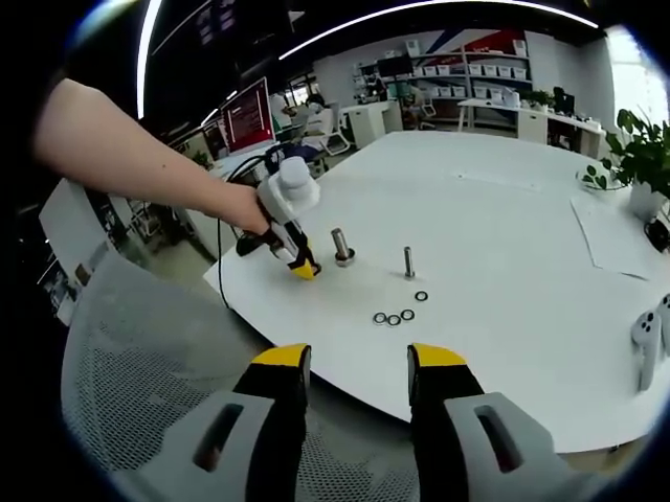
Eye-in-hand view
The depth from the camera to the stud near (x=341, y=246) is 0.4 meters.
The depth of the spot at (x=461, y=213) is 0.4 meters.
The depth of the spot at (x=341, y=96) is 4.6 meters.
